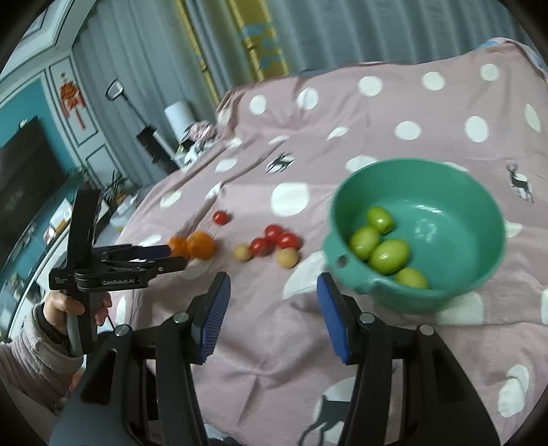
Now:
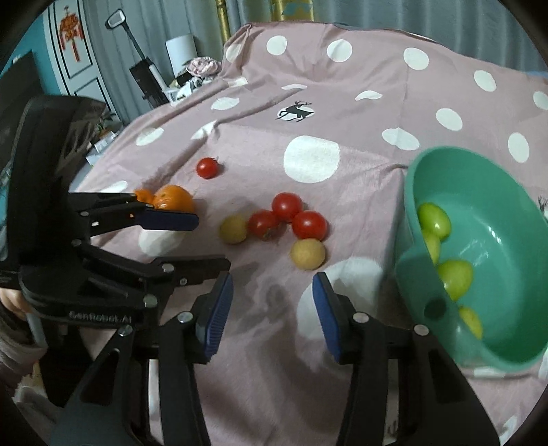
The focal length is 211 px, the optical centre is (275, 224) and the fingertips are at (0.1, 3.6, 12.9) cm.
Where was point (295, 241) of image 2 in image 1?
[278, 252]
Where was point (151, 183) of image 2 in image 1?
[183, 232]
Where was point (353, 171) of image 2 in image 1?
[319, 200]
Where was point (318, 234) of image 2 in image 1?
[293, 245]
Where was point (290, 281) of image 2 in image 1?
[278, 277]
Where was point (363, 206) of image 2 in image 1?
[324, 222]
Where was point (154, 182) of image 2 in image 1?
[185, 231]
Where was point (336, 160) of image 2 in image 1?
[307, 195]
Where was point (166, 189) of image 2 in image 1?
[194, 235]
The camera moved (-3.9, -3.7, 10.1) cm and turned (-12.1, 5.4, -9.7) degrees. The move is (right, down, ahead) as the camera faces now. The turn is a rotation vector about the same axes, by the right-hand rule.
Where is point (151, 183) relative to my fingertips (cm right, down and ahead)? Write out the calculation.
Match in image 1: (183, 232)
Lens distortion: too large to triangulate
Depth ~ 23.8 cm
Right of the camera ~ -16.2 cm
Down from the camera ~ -5.3 cm
From the fingertips = (right, down, depth) - fingertips = (-16.2, -5.3, 23.8) - (0.1, 3.6, 12.9) = (-16.3, -8.9, 10.9) cm
Would closing now pinch that exact spot? no
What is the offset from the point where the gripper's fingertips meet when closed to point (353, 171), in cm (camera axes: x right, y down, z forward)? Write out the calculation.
Match in image 1: (319, 200)
Lens distortion: too large to triangulate
Depth ~ 22.3 cm
Right of the camera ~ 8.9 cm
Down from the camera ~ -6.1 cm
From the fingertips = (right, down, depth) - fingertips = (8.9, -6.1, 22.3) - (0.1, 3.6, 12.9) = (8.8, -9.7, 9.4) cm
Would closing now pinch that exact spot? no
